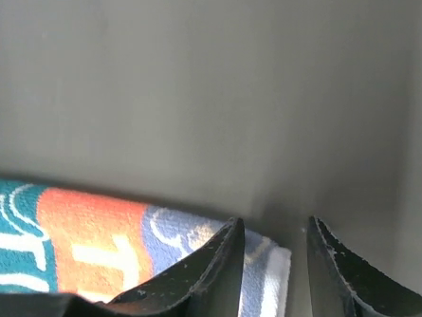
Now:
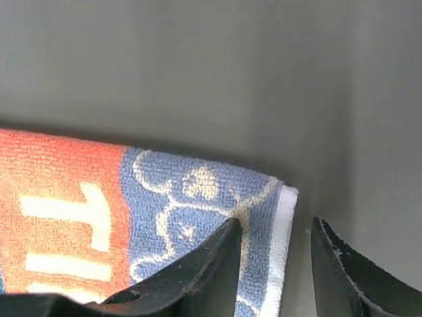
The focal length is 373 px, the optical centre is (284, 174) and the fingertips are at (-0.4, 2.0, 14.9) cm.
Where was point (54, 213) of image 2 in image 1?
[96, 259]
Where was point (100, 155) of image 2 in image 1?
[126, 212]
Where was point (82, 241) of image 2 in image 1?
[116, 284]
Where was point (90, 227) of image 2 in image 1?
[122, 272]
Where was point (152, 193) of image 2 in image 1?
[167, 245]
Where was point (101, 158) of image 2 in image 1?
[127, 216]
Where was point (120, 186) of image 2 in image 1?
[142, 239]
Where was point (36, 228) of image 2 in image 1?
[83, 271]
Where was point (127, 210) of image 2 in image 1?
[149, 260]
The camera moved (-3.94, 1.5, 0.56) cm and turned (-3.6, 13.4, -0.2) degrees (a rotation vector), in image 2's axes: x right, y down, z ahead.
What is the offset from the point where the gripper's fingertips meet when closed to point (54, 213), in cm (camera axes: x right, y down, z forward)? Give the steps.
In image 1: (96, 259)
Lens distortion: small
Corrected for the turn = (96, 259) rotated by (3.6, -13.4, 0.2) degrees = (-27, 246)
Disparity in x = -27 - 54 = -81 px
Pixels from centre = -27 - 284 = -311 px
Depth = (focal length × move right - pixels from centre × move ahead) / disparity = (373 × (-3.94) - (-311) × 0.56) / (-81) = (-1469.62 - (-174.16)) / (-81) = -1295.46 / (-81) = 16.0 cm
Right of the camera = (x - centre x) × depth / focal length = (54 - 284) × 16.0 / 373 = -9.9 cm
Down from the camera = (y - centre y) × depth / focal length = (213 - 174) × 16.0 / 373 = 1.7 cm
Offset = (right, down, depth) - fingertips = (-9.9, 1.7, 16.0) - (-0.4, 2.0, 14.9) = (-9.5, -0.3, 1.1) cm
Would closing now pinch that exact spot? no
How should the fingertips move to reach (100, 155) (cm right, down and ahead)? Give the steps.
In image 1: (126, 212)
Lens distortion: small
Corrected for the turn = (126, 212) rotated by (3.6, -13.4, 0.2) degrees = (10, 191)
Disparity in x = 10 - 100 = -90 px
Pixels from centre = 10 - 284 = -274 px
Depth = (focal length × move right - pixels from centre × move ahead) / disparity = (373 × (-3.94) - (-274) × 0.56) / (-90) = (-1469.62 - (-153.44)) / (-90) = -1316.18 / (-90) = 14.6 cm
Right of the camera = (x - centre x) × depth / focal length = (100 - 284) × 14.6 / 373 = -7.2 cm
Down from the camera = (y - centre y) × depth / focal length = (155 - 174) × 14.6 / 373 = -0.7 cm
Offset = (right, down, depth) - fingertips = (-7.2, -0.7, 14.6) - (-0.4, 2.0, 14.9) = (-6.8, -2.7, -0.3) cm
Would closing now pinch that exact spot? no
